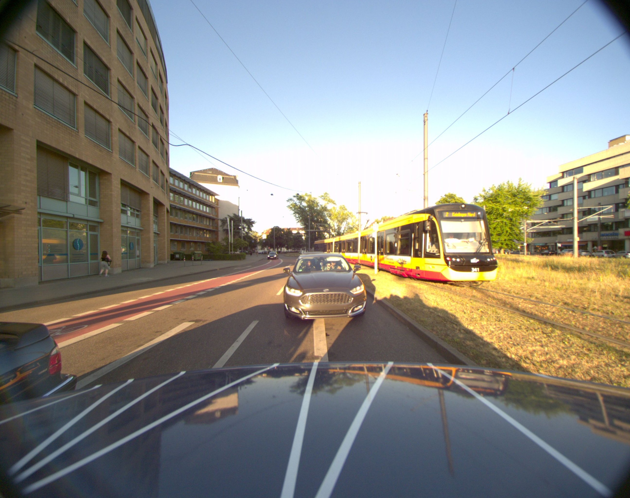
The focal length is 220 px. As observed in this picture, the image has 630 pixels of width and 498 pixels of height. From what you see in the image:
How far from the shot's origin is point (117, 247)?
15.4 meters

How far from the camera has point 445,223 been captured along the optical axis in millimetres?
8970

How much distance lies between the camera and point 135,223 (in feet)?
63.2

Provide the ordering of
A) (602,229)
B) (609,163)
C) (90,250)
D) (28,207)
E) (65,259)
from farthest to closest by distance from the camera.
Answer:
(602,229) → (609,163) → (90,250) → (65,259) → (28,207)

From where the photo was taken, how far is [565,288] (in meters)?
8.98

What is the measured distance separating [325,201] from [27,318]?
69.4m

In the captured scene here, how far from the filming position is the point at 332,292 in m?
4.46

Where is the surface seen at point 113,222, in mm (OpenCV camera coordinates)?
(-13792, -1971, 15051)

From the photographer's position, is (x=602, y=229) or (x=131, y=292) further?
(x=602, y=229)

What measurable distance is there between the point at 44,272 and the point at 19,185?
436 centimetres

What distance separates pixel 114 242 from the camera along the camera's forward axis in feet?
49.5

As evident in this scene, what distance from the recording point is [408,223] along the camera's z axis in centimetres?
1054

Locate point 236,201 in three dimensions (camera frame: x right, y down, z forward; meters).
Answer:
(-23.03, -14.45, 63.71)

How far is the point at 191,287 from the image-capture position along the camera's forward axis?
11253 millimetres

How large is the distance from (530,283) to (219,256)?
3545 cm

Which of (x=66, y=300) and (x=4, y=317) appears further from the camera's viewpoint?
(x=66, y=300)

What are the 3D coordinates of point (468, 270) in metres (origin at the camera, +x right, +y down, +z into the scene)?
(5.79, 0.74, 8.43)

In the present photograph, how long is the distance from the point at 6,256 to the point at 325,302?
14.3m

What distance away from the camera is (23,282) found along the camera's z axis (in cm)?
973

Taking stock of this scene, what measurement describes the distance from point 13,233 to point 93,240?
532 centimetres

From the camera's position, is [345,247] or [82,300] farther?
[345,247]

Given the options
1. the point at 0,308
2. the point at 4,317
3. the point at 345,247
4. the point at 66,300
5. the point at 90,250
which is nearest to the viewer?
the point at 4,317

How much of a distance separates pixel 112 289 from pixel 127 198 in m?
11.0
